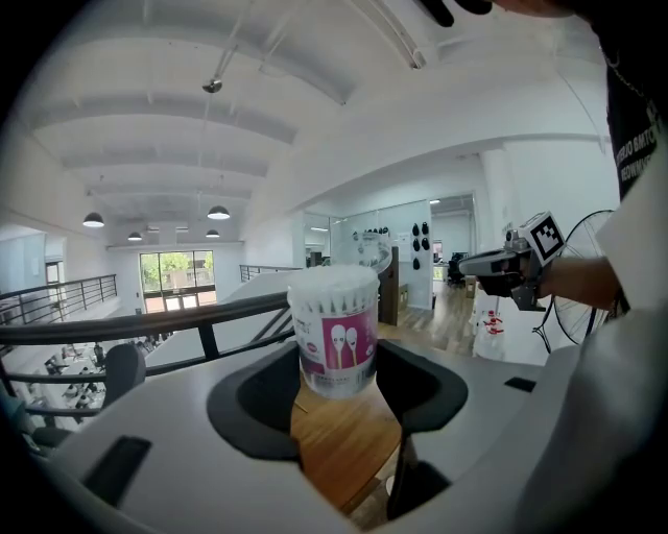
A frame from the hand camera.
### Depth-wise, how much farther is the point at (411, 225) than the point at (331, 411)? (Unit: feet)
9.6 feet.

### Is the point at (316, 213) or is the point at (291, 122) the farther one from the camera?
The point at (316, 213).

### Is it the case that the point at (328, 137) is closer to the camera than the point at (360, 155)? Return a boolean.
False

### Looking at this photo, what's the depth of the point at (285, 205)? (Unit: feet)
10.3 feet.

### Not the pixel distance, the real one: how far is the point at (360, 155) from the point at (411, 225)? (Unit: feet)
7.1 feet.

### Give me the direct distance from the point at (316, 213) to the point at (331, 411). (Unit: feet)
13.6 feet.

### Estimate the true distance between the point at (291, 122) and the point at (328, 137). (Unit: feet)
3.4 feet.

